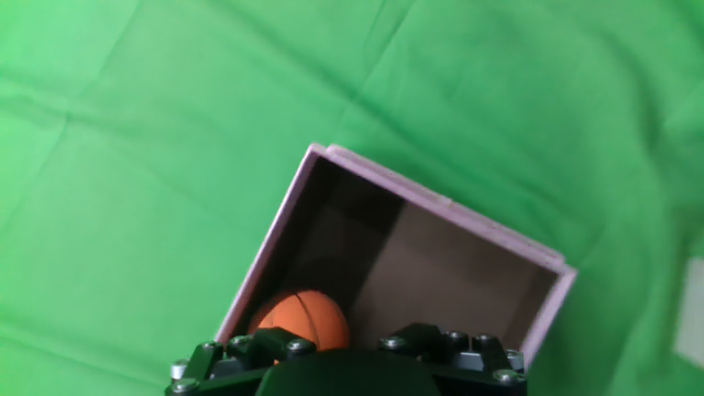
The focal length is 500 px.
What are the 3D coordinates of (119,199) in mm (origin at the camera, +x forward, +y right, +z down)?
(359, -170, 4)

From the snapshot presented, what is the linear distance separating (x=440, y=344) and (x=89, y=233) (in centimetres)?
30.4

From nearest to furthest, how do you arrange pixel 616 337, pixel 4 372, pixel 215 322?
pixel 616 337 → pixel 215 322 → pixel 4 372

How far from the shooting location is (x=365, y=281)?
324 mm

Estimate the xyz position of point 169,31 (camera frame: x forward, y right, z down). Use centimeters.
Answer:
(36.0, -13.4, -11.7)

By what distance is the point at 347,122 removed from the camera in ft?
1.100

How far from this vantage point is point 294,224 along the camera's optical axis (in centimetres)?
31.4

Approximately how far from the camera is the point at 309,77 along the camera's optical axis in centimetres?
34.1

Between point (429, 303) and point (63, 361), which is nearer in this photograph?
point (429, 303)

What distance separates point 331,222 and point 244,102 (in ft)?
0.345

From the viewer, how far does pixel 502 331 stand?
1.015 ft

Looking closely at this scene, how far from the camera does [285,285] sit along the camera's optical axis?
333 millimetres

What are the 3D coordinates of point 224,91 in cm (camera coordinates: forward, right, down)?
(35.1, -9.2, -7.2)

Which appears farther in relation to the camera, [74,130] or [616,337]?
[74,130]

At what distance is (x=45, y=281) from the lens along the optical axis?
364 mm

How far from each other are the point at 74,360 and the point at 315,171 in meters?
0.226

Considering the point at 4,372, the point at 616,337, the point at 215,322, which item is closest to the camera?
the point at 616,337

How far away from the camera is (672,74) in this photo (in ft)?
0.998

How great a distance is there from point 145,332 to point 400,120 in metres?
0.231

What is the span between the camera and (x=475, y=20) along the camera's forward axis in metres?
0.326

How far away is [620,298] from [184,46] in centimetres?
33.4

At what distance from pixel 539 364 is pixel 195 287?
0.232 meters
